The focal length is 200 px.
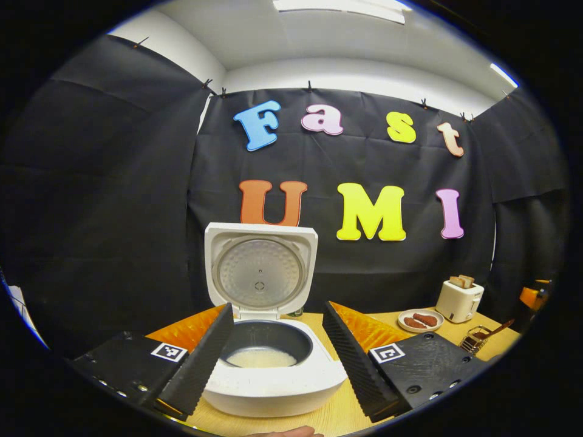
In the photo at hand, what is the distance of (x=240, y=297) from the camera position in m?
0.395

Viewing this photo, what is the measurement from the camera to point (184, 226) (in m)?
0.846

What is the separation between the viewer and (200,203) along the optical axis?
88.4cm

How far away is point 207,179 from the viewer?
2.951ft

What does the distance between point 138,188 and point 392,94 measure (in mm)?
1554

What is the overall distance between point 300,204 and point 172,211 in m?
0.606

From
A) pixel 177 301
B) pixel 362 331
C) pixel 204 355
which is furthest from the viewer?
pixel 177 301

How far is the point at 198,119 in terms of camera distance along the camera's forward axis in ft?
2.864

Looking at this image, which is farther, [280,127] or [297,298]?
[280,127]

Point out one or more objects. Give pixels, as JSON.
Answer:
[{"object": "rice cooker", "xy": [271, 370]}]

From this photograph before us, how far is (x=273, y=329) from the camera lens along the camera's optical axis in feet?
1.199

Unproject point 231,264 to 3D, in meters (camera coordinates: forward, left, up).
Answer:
(0.379, 0.124, -0.110)

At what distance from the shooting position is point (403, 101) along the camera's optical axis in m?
0.853

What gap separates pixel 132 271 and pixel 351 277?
0.952 meters

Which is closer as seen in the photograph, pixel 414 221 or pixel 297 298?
pixel 297 298

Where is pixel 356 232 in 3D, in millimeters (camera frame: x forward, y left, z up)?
(831, -292, -68)

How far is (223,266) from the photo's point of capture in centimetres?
37.7

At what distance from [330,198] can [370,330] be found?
803mm
